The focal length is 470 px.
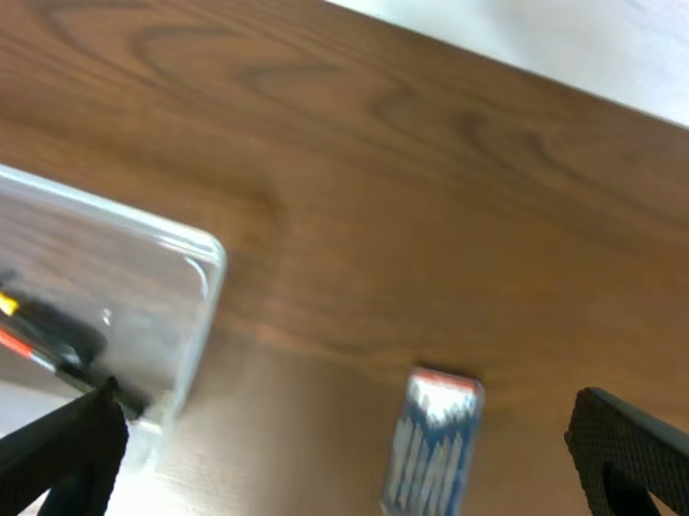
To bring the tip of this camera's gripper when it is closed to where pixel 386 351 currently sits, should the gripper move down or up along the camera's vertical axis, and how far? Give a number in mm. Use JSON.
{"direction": "down", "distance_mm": 56}

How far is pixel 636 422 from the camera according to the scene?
0.075m

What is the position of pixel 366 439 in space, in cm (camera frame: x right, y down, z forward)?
(2.1, 17.0, 43.7)

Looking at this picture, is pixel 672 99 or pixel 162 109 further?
pixel 672 99

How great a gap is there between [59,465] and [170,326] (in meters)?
0.368

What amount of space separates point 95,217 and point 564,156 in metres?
0.473

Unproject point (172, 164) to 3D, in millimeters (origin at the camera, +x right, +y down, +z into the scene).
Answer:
(-163, -89, 441)

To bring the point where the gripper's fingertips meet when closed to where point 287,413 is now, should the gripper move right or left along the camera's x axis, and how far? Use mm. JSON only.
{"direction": "left", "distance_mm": 52}

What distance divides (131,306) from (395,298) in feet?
0.807

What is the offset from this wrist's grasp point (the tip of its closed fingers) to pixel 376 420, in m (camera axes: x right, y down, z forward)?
(0.031, 0.119, 0.345)

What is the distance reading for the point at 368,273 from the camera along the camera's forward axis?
45.3cm

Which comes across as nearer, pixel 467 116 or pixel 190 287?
pixel 190 287

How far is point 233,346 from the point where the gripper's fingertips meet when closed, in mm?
354

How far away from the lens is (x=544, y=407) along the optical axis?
461 mm

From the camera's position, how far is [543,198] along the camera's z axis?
1.588ft

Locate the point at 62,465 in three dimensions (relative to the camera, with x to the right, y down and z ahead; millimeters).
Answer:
(-47, 34, 77)

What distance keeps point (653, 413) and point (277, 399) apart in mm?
383

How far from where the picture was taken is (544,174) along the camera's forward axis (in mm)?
487

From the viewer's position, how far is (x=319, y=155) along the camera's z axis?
18.09 inches

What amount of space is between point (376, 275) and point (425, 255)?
0.175ft

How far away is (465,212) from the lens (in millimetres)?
472

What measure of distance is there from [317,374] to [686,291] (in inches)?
15.79

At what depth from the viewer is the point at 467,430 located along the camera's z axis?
445 mm

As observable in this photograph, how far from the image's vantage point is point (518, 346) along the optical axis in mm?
464

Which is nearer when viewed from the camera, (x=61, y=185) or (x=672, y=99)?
(x=61, y=185)
